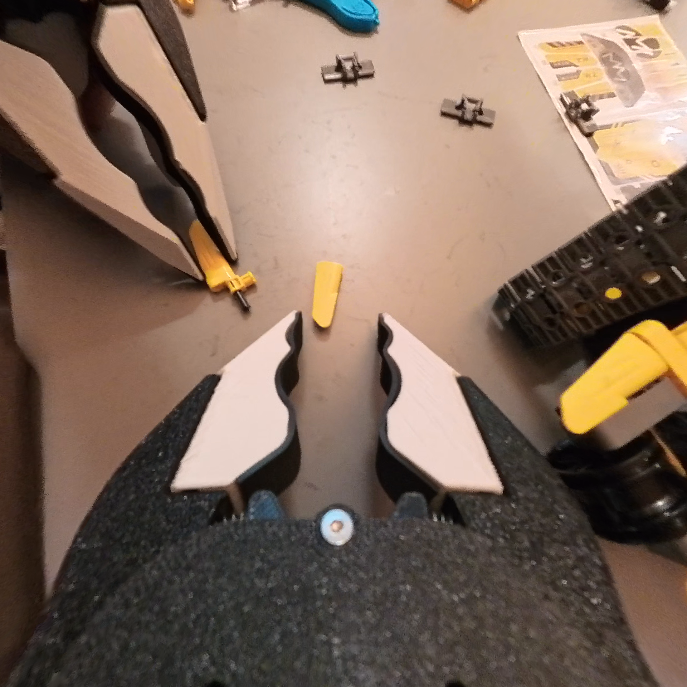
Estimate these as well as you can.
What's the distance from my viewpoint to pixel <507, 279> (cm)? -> Depth: 17.4 cm.
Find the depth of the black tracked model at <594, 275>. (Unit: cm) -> Approximately 11.8 cm.
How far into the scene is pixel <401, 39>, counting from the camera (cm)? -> 22.3 cm from the camera.
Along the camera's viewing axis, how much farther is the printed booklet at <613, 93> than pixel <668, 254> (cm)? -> I'd say 11.8 cm.
